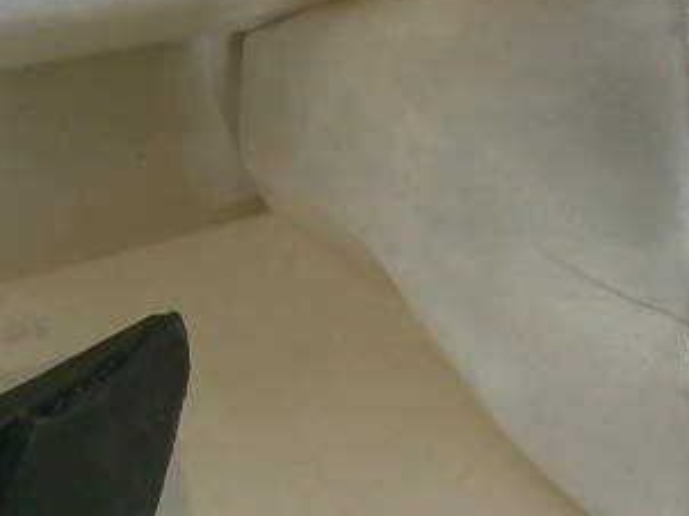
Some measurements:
The distance from the camera to the surface at (206, 108) is 0.353 meters.
The distance between the lens and the surface at (562, 129) is 0.148 meters.
The surface at (655, 318) appears at a camera distance of 0.143 meters.
For the surface at (258, 466) versus the surface at (626, 30), the deeper object is the surface at (258, 466).
The depth of the surface at (373, 199) is 0.224 meters.
